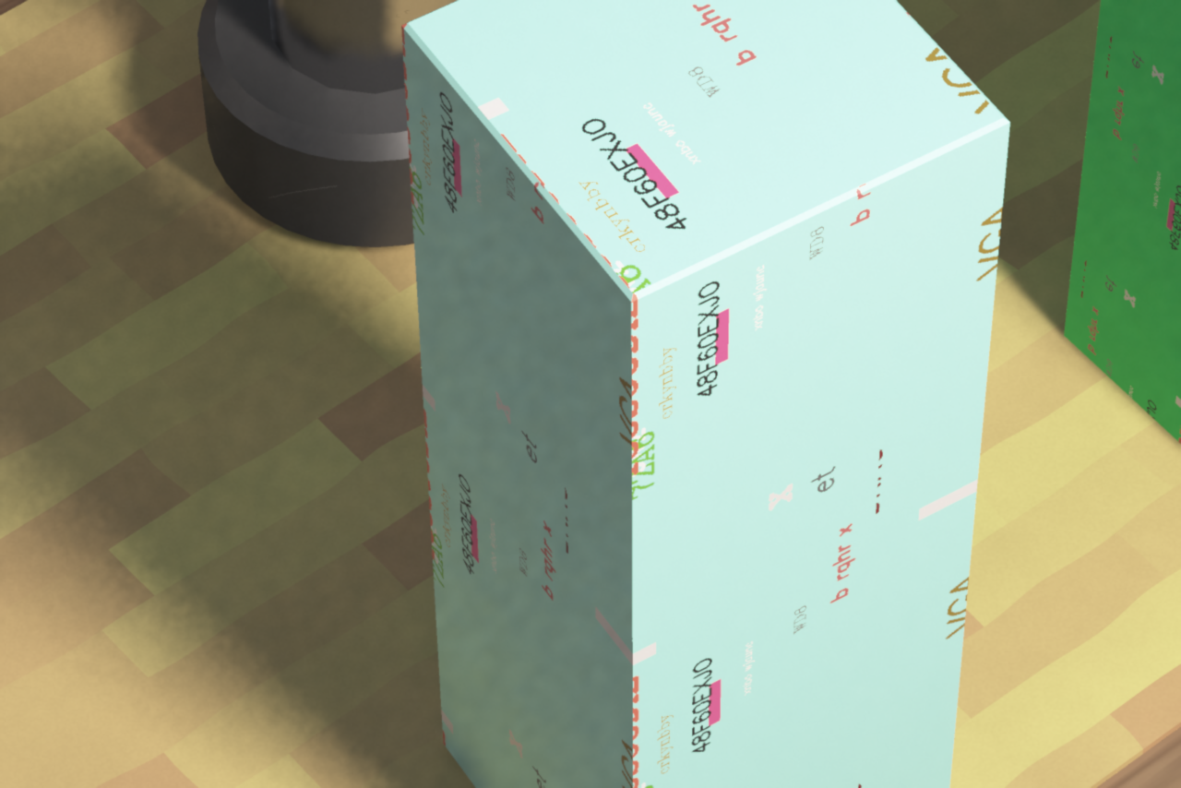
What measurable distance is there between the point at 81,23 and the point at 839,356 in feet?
1.078

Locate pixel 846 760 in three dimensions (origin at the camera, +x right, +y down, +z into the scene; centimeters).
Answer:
(4.7, 6.7, 83.3)

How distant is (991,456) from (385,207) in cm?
13.9

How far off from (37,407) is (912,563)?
23.0 centimetres

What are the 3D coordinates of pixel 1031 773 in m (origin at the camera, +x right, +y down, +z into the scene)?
(0.086, 0.074, 0.885)

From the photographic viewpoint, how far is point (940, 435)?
774mm

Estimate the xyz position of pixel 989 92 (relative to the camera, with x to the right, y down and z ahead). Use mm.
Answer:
(88, -67, 1003)

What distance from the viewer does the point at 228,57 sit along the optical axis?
37.91 inches

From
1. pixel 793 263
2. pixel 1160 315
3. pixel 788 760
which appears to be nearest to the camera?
pixel 793 263

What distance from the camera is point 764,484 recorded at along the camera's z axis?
2.472 feet

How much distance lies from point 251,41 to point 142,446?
0.302 feet

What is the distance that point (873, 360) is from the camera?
746mm

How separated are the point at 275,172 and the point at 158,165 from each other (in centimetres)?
4.1

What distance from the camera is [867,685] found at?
32.22 inches

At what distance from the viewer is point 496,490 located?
794mm

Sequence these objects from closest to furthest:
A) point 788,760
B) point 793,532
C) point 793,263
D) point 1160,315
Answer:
point 793,263, point 793,532, point 788,760, point 1160,315

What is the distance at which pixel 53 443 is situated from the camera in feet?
3.087

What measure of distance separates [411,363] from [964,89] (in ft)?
0.830

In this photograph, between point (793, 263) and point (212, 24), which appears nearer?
point (793, 263)

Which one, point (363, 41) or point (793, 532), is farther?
point (363, 41)

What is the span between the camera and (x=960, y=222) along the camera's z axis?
732 millimetres

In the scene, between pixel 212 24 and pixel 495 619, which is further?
pixel 212 24

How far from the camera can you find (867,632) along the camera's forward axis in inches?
31.72
